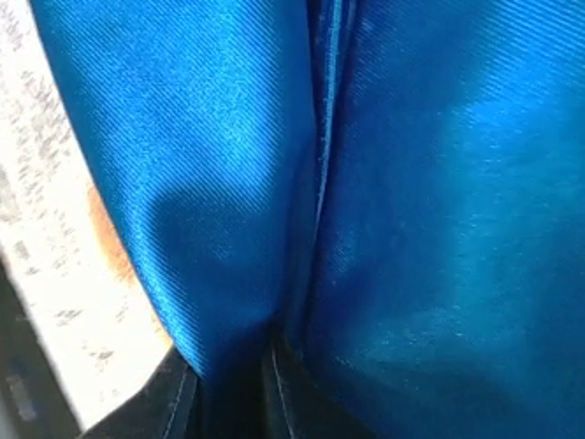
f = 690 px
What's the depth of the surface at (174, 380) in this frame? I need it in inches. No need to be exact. 4 inches
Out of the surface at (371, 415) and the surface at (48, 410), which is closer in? the surface at (371, 415)
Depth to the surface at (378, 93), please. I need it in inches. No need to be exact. 5 inches
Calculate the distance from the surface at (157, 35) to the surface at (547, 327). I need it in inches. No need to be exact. 3 inches
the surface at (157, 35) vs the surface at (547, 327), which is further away the surface at (157, 35)
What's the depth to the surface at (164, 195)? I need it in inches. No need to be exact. 5 inches
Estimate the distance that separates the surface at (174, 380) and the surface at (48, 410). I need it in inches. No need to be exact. 10 inches
